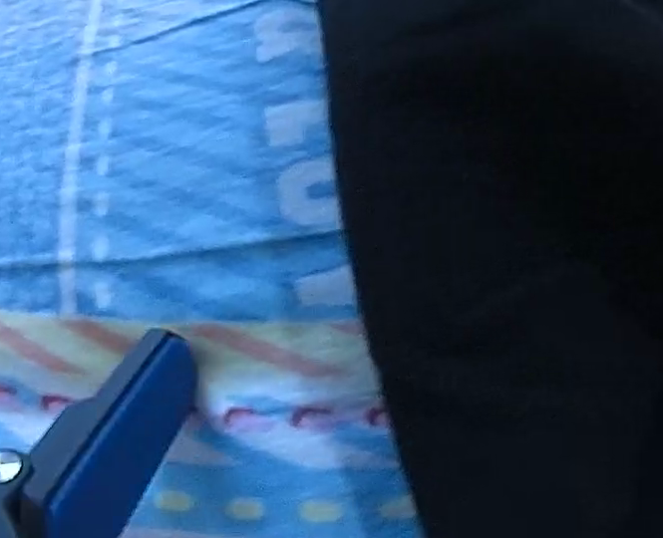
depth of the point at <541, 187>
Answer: 113 millimetres.
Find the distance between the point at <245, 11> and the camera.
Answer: 164 millimetres.
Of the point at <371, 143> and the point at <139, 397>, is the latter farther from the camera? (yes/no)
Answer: No.
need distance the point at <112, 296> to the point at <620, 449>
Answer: 106 millimetres.
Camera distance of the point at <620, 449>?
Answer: 102 millimetres.
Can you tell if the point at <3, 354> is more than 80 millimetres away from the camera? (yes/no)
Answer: Yes.
